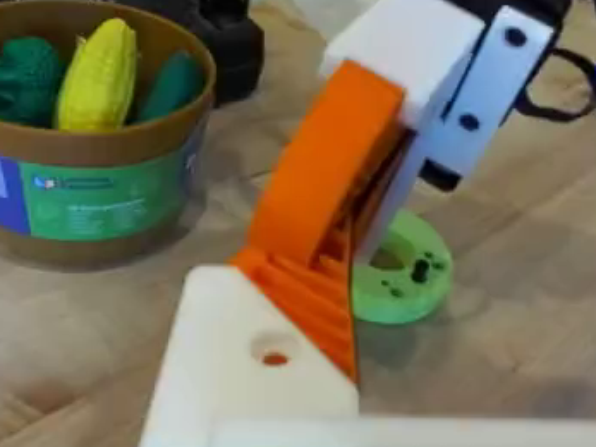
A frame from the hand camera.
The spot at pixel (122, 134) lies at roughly 292 millimeters from the camera.
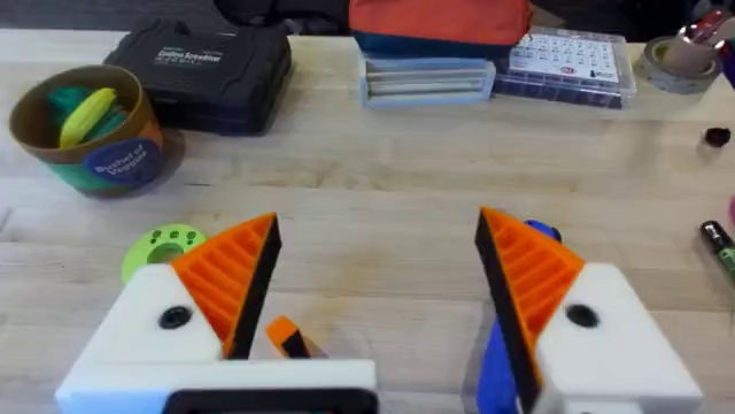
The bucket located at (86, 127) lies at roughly 455 millimeters from the camera.
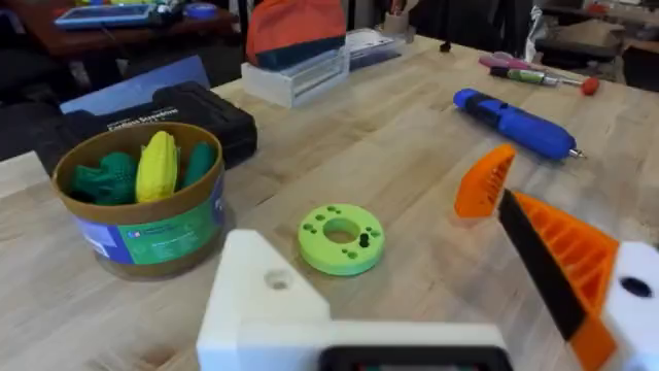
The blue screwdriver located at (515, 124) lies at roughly 546 millimeters from the camera.
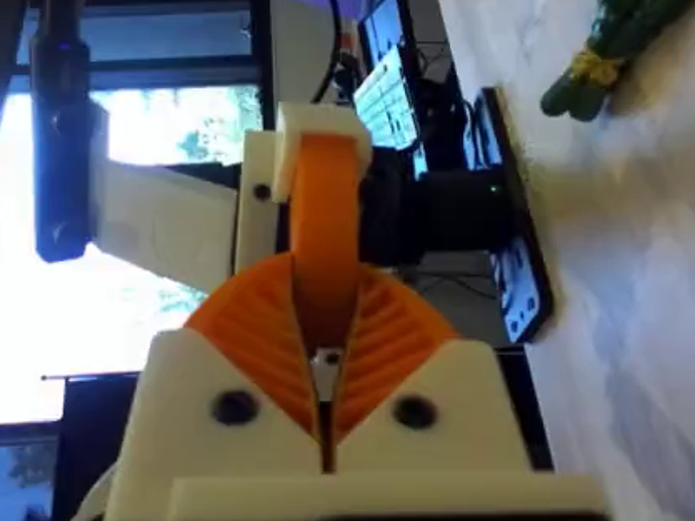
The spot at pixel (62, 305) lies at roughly 2489 millimeters from the camera.
